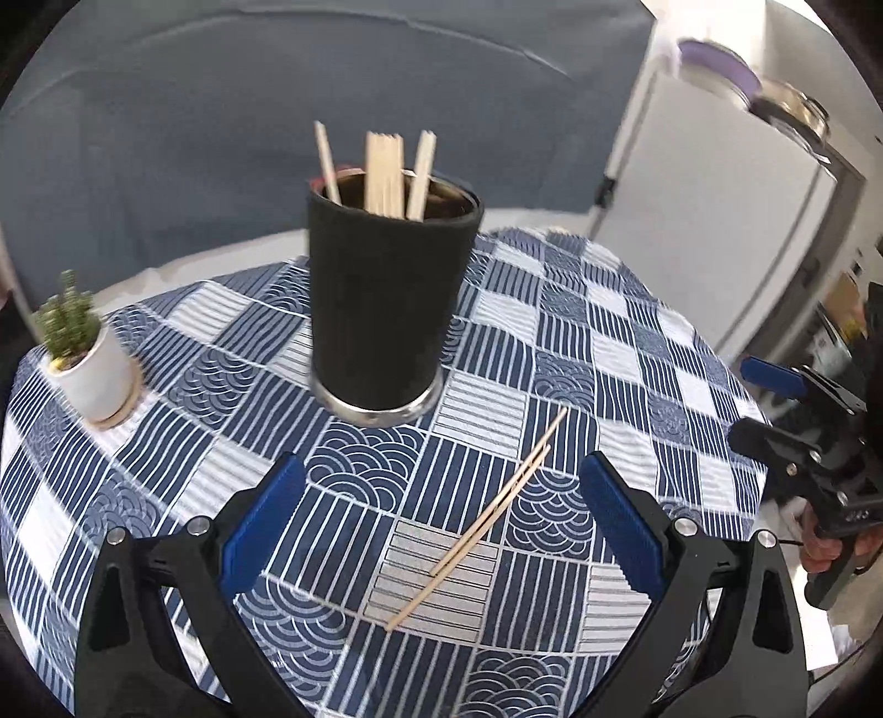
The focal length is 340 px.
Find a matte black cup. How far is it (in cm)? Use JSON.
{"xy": [387, 309], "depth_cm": 18.7}
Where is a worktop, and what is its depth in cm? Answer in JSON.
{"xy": [635, 353], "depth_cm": 40.2}
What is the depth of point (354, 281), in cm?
17.4
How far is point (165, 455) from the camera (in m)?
0.19
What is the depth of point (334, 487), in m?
0.22
